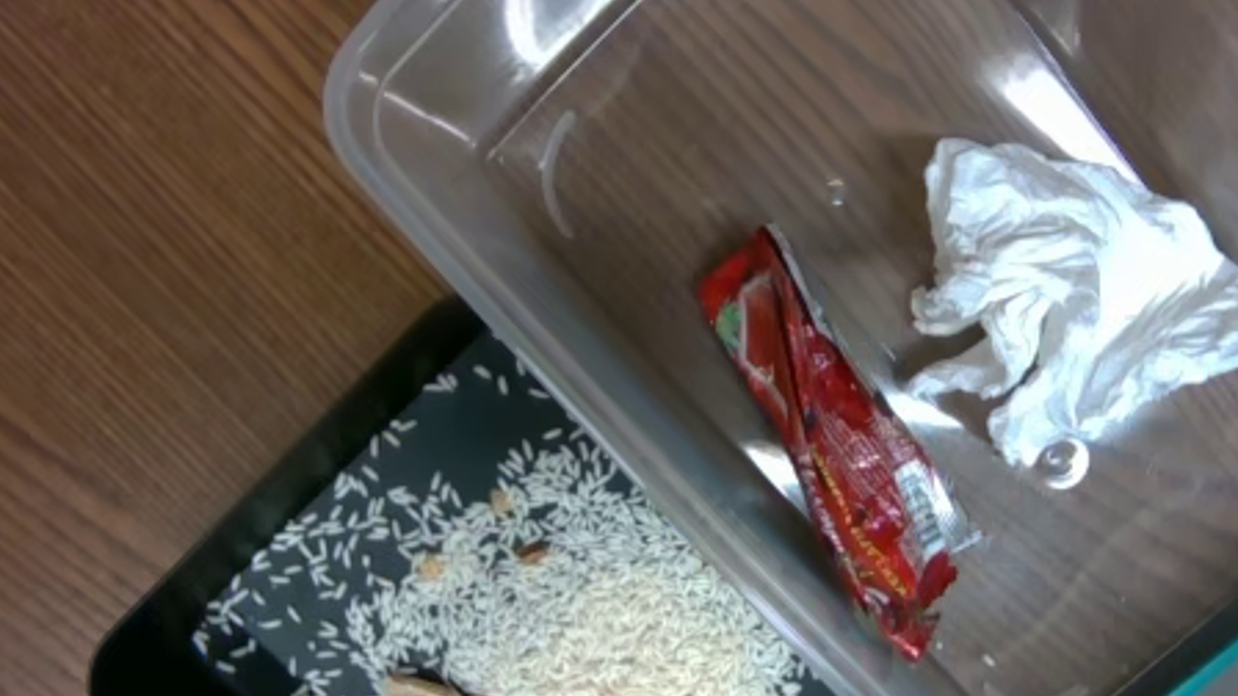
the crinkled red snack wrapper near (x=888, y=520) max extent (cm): 13.1
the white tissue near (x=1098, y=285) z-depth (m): 0.246
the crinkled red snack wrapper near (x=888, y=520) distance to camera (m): 0.293
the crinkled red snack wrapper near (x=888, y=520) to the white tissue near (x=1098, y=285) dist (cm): 9.6
